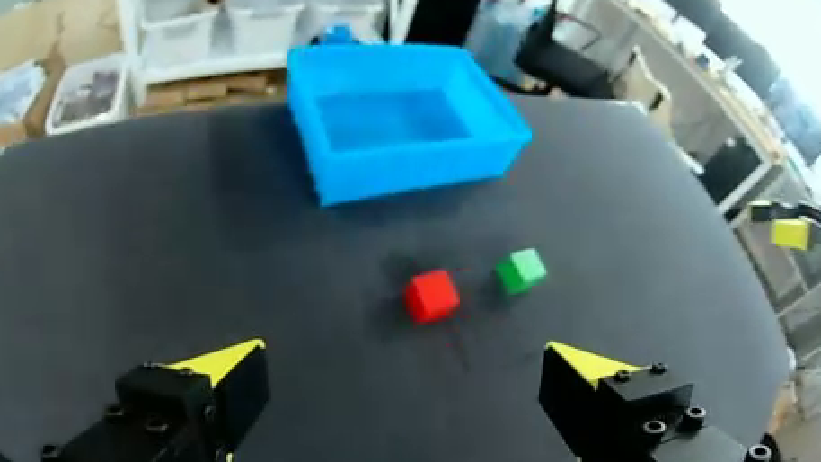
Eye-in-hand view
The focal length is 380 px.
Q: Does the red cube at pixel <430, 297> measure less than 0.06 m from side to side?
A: Yep.
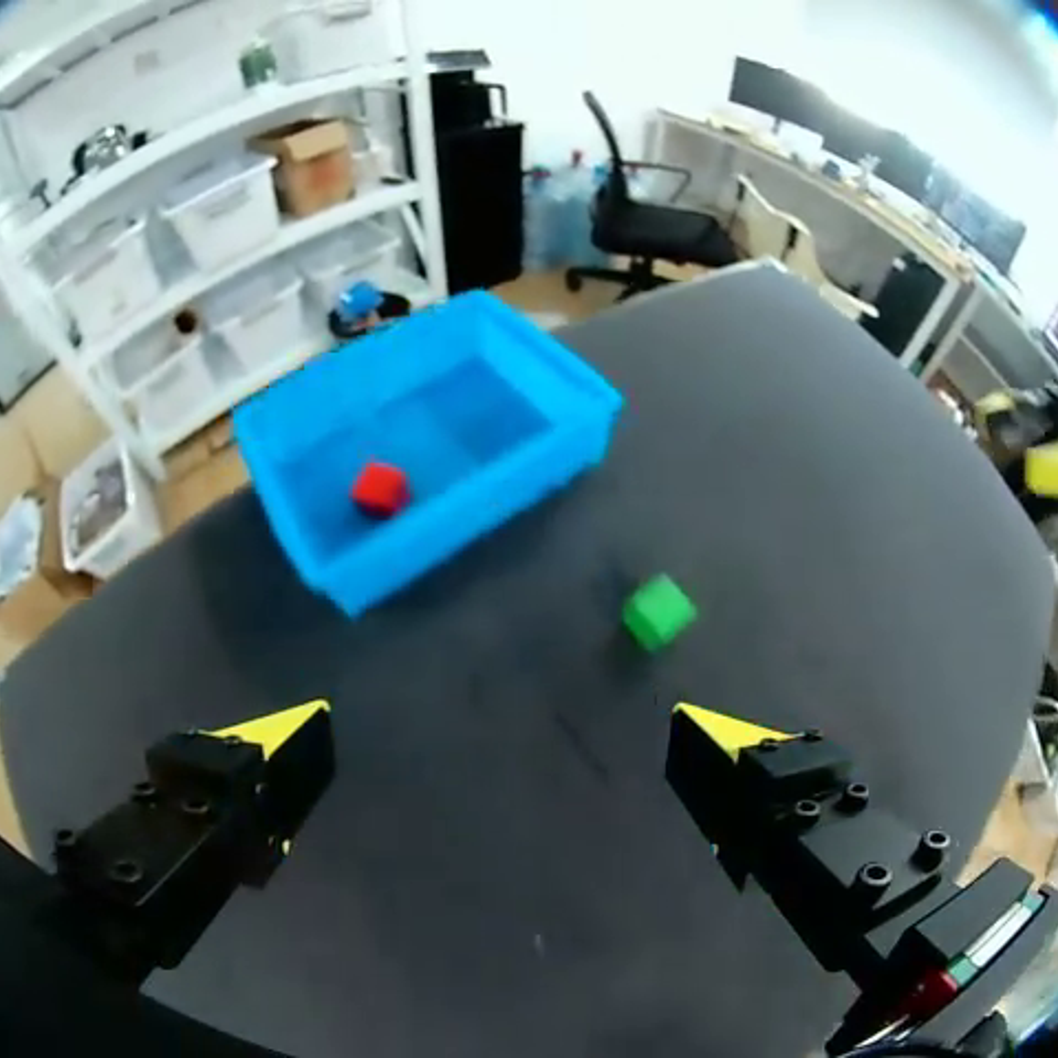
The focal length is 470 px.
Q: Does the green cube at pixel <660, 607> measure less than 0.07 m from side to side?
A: Yep.
